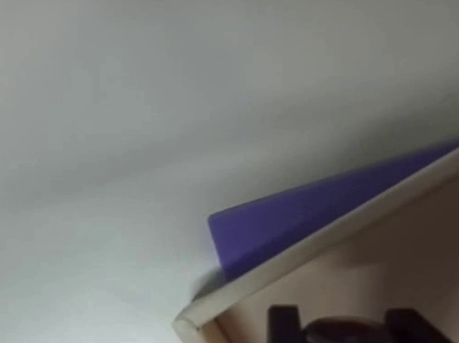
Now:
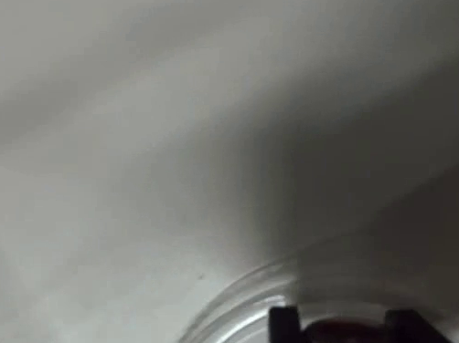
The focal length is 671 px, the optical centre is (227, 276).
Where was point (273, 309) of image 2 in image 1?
on the gripper
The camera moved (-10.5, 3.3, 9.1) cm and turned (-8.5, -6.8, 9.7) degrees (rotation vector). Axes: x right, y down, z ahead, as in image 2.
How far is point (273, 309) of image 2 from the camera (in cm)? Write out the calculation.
Match in image 1: it moves with the camera, so can't triangulate
Depth ≈ 16.2 cm
